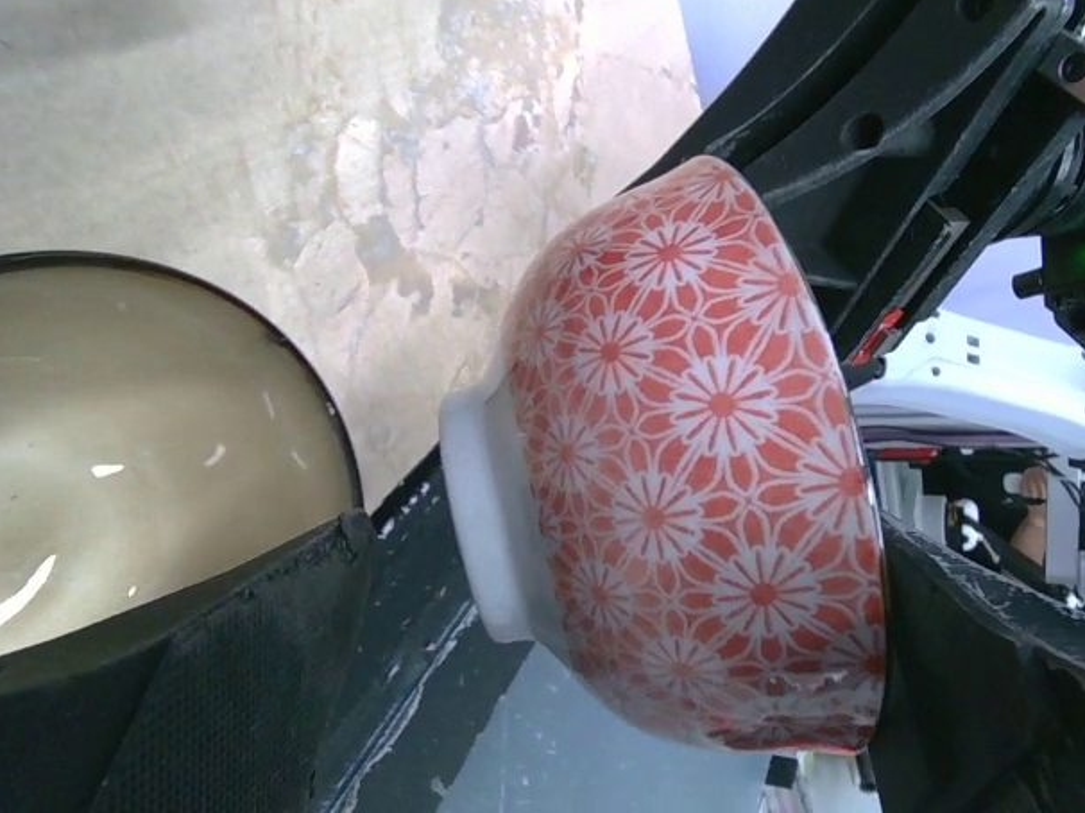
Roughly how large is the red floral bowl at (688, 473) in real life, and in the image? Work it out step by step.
Physical span ~ 9.0 cm
Edge pixels: (587, 213), (726, 748)
Span in the image = sqrt((726 - 587)**2 + (748 - 213)**2) = 553 px
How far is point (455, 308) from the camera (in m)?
0.352
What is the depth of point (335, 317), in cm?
28.8
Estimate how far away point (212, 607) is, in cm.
9.4
